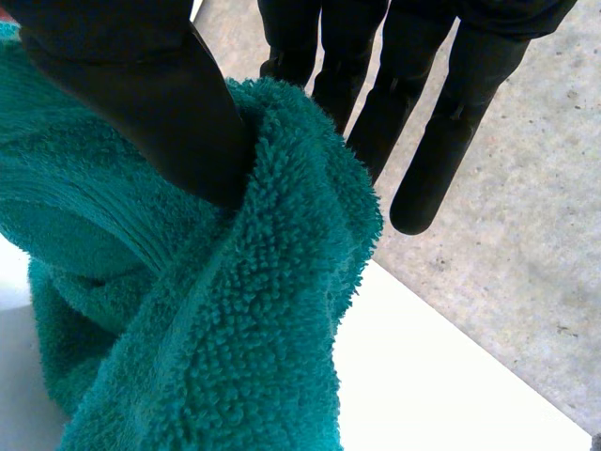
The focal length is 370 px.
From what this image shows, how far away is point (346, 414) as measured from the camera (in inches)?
11.51

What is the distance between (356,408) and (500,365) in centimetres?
42.2

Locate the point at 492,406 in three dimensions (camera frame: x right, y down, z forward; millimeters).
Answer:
(241, 227, 453)

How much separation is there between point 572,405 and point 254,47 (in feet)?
2.936

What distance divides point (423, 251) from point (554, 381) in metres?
0.285

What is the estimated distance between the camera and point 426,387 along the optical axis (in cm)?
40.1

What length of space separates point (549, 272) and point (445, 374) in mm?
274

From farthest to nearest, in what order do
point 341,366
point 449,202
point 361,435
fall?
point 449,202 > point 341,366 > point 361,435

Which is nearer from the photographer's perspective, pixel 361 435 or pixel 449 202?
pixel 361 435

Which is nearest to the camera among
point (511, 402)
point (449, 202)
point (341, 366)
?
point (341, 366)

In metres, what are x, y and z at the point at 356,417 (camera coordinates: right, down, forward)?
(0.048, 0.157, 0.296)

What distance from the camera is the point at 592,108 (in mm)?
549

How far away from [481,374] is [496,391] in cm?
2.9

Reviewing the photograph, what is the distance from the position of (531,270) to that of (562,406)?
21.8 cm

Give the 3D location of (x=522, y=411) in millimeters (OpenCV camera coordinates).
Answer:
(303, 254, 493)

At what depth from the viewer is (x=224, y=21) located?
0.861 meters

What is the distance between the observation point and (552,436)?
47.7cm

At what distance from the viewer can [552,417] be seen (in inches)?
21.21

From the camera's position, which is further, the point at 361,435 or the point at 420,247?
the point at 420,247

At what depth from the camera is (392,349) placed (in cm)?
43.2

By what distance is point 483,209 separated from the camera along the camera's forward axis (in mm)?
623

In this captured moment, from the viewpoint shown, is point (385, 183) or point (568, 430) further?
point (385, 183)

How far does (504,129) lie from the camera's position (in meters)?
0.603
